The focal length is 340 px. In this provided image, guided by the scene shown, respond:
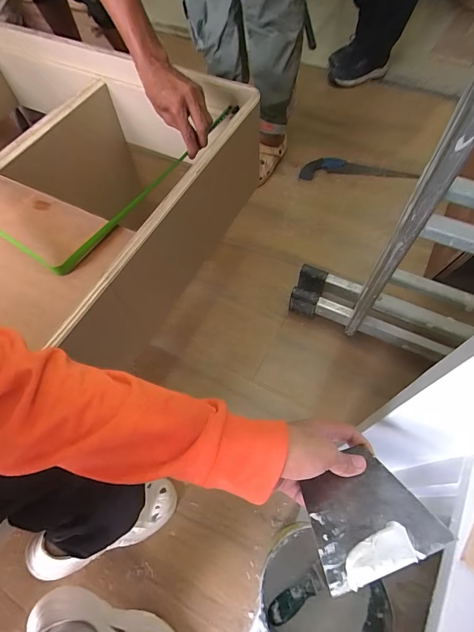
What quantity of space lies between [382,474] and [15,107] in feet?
4.215

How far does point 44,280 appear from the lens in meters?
0.516

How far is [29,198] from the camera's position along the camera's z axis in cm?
59.7

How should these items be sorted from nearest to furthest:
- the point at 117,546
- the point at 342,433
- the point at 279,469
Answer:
1. the point at 279,469
2. the point at 342,433
3. the point at 117,546

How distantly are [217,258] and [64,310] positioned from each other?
1.817 feet

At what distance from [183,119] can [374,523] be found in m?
0.608

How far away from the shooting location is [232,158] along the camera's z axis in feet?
1.996

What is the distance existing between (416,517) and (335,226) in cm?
87.5

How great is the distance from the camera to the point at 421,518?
10.82 inches

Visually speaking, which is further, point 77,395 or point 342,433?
point 342,433

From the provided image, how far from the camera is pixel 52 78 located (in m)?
0.853

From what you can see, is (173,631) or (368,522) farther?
(173,631)

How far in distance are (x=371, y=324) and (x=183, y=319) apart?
0.469m

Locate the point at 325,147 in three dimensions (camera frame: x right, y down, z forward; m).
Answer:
(0.311, -0.595, 1.214)

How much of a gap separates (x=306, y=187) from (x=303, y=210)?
0.101 meters

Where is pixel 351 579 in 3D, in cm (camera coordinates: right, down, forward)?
(7.9, 18.2, 23.8)

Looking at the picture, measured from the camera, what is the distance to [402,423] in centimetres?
35.0

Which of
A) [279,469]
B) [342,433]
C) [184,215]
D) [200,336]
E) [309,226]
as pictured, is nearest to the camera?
[279,469]

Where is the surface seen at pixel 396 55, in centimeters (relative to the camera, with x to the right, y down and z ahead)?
(64.5, -105.1, 139.0)

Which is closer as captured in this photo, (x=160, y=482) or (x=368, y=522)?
(x=368, y=522)

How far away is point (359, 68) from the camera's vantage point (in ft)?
4.322

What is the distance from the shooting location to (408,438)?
372 millimetres

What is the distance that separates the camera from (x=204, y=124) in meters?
0.587
